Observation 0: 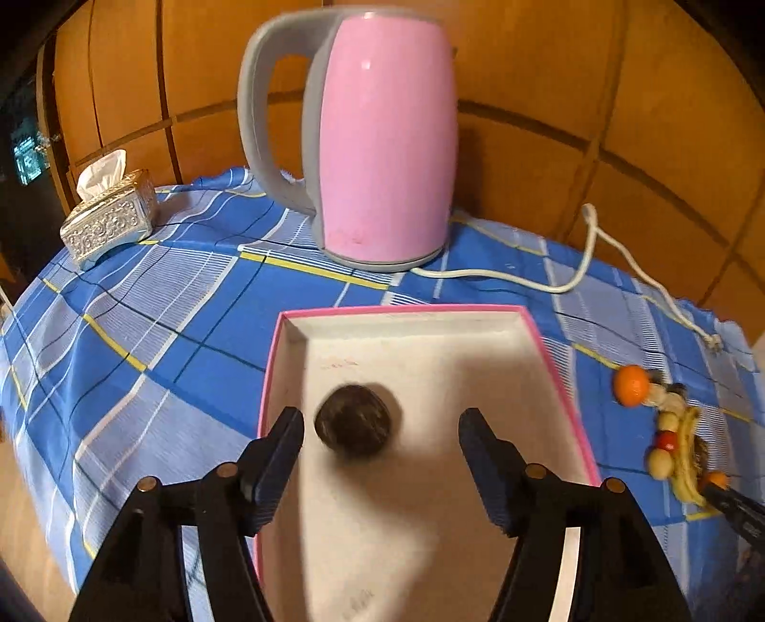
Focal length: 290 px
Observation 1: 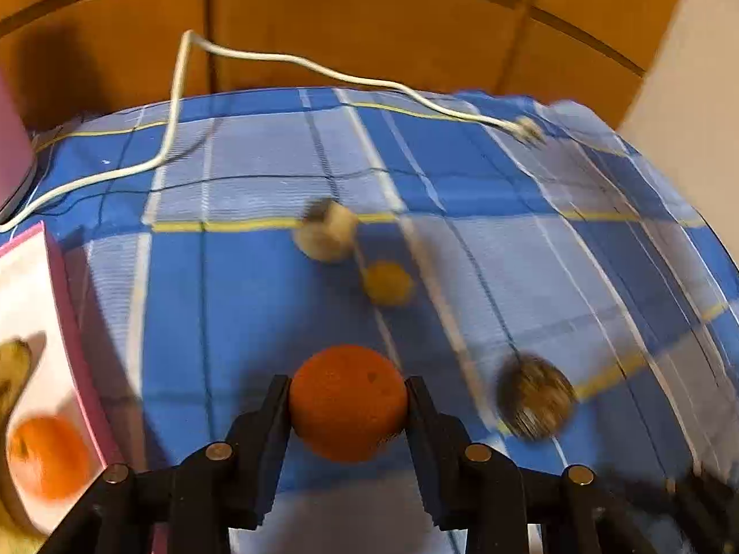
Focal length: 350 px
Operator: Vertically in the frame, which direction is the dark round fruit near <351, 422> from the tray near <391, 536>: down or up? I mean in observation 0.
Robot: up
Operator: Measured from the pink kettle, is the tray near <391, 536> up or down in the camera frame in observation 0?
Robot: down
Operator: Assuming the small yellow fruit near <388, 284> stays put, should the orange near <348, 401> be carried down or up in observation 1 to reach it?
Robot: up
